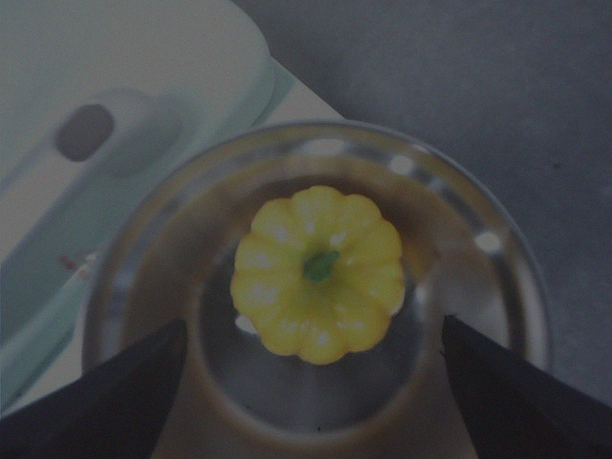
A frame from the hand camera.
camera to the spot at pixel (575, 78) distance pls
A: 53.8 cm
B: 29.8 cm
B: 29.8 cm
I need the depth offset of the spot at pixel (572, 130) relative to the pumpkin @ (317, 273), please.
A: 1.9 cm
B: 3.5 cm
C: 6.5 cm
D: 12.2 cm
D: 12.2 cm
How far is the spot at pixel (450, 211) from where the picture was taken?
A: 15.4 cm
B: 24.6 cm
A: 15.4 cm
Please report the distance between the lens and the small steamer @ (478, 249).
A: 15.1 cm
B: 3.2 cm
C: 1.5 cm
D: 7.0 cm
A: 15.1 cm
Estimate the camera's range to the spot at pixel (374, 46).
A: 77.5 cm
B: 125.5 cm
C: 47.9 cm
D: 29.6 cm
D: 29.6 cm
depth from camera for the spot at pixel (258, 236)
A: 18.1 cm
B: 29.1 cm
A: 18.1 cm
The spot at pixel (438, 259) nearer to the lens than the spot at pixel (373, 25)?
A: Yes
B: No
A: Yes
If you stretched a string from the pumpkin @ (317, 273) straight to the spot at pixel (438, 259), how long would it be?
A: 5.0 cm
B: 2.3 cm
A: 5.0 cm
